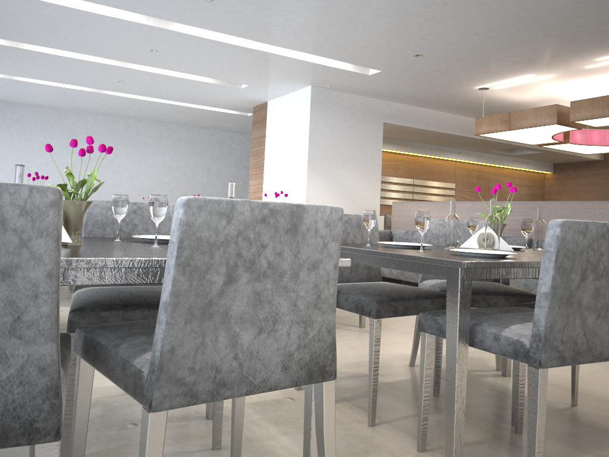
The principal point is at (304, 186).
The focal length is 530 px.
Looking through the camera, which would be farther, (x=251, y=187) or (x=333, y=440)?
(x=251, y=187)

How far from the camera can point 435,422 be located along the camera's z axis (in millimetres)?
1949

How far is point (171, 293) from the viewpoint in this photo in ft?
3.04

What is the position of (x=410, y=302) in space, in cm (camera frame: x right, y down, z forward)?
(40, 44, 199)

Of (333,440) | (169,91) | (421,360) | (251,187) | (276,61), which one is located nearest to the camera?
(333,440)

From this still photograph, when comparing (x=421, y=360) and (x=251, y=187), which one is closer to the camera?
(x=421, y=360)

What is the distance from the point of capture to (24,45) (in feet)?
19.7

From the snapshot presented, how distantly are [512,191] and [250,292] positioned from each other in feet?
4.59

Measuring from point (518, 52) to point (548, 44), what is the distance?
0.33m

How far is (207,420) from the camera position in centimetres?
186

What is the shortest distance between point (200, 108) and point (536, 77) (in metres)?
5.29

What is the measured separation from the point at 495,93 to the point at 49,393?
7.03 meters

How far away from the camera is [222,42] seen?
17.9 ft

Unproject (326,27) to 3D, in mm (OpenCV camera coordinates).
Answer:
(201, -1479, 4879)

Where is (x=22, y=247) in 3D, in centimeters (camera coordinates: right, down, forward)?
(-40, 9, 75)

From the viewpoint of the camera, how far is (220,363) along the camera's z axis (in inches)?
38.8

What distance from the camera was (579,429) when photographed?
1943 millimetres

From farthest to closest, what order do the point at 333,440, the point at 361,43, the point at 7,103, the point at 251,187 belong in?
the point at 7,103 > the point at 251,187 > the point at 361,43 > the point at 333,440

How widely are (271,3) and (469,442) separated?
364 cm

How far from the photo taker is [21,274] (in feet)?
2.48

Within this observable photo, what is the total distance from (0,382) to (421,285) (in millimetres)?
2157

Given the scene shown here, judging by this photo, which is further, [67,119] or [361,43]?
[67,119]

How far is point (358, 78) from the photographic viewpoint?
655 centimetres
